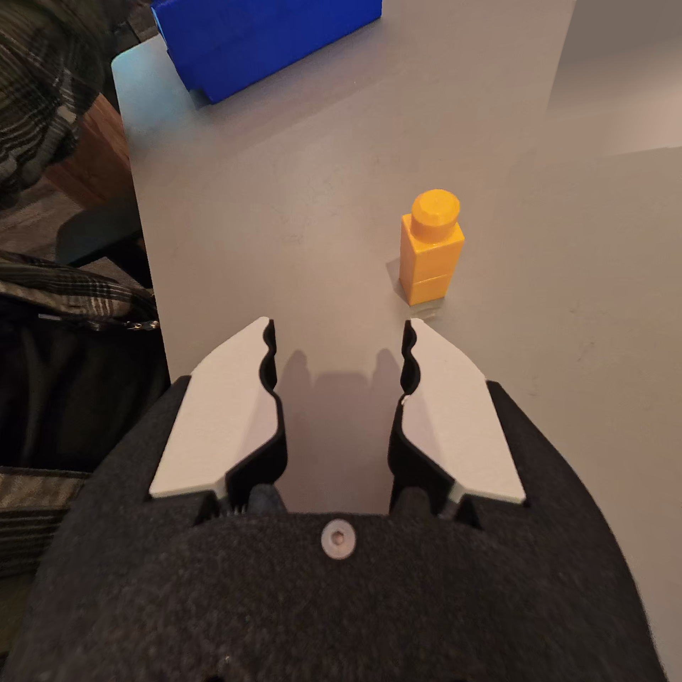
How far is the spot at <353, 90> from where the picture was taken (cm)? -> ~35.6 centimetres
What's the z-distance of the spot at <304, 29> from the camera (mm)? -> ~369 millimetres
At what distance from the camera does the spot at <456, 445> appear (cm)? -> ~7.0 centimetres
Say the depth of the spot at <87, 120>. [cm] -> ~56.8 centimetres
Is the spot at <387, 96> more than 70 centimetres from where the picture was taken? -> no
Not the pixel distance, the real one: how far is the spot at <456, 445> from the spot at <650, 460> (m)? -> ~0.210 metres
